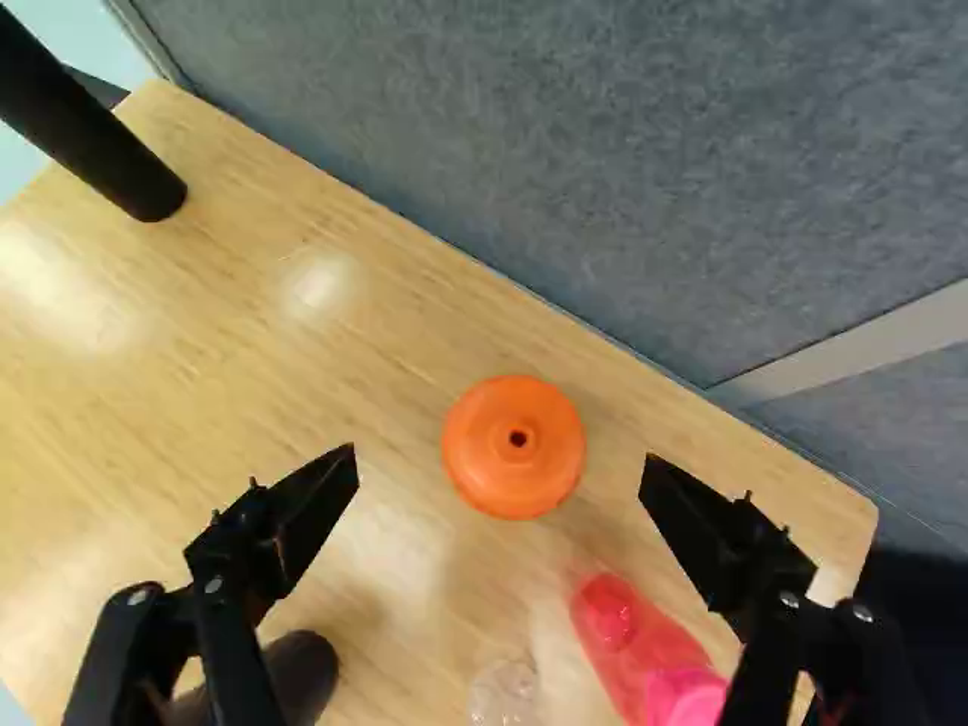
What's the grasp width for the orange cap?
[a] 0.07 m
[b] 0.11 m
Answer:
[a] 0.07 m
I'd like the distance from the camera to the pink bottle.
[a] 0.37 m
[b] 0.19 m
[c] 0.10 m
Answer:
[b] 0.19 m
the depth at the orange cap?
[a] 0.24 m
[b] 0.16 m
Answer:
[b] 0.16 m
